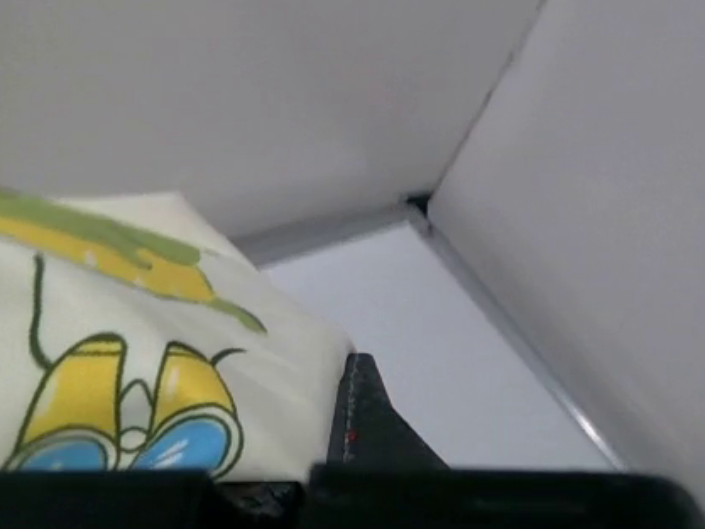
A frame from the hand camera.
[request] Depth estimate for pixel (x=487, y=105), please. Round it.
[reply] 95 cm
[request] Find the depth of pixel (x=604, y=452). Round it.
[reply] 87 cm
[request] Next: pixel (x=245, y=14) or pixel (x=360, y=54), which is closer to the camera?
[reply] pixel (x=245, y=14)
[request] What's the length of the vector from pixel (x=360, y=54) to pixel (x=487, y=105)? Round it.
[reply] 31 cm
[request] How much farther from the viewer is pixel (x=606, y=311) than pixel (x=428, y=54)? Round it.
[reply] 12 cm
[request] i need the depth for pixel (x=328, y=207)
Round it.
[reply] 92 cm
